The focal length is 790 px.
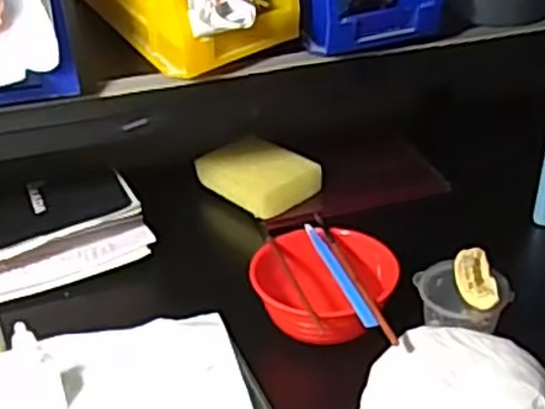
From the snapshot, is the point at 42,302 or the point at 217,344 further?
the point at 42,302

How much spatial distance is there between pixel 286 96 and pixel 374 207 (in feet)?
0.500

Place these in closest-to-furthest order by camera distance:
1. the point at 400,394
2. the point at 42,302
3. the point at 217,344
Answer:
the point at 400,394 → the point at 217,344 → the point at 42,302

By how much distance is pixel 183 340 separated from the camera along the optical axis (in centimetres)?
58.8

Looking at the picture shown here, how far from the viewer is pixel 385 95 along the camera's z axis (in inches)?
33.62

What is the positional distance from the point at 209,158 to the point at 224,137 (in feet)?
0.084

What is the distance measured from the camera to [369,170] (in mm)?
814

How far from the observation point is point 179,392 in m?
0.547

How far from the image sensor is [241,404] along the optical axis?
0.532 meters

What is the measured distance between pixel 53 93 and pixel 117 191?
7.23 inches

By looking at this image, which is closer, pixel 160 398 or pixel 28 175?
pixel 160 398

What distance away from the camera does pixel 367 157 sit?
2.697 ft

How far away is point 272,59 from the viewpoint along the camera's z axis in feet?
1.991

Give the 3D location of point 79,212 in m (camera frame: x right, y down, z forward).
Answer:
(-0.161, 0.008, 0.683)

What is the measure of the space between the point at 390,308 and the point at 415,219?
25.3 centimetres

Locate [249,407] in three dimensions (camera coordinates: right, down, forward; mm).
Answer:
(-16, 137, 529)

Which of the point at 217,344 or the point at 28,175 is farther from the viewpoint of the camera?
the point at 28,175

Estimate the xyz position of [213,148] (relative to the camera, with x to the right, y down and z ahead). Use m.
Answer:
(-0.057, -0.054, 0.799)

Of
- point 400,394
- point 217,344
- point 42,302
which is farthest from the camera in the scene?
point 42,302

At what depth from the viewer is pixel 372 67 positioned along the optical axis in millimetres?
866

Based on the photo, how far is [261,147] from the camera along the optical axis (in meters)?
0.797

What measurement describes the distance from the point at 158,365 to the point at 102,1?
0.276 meters

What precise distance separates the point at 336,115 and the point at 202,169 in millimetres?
162
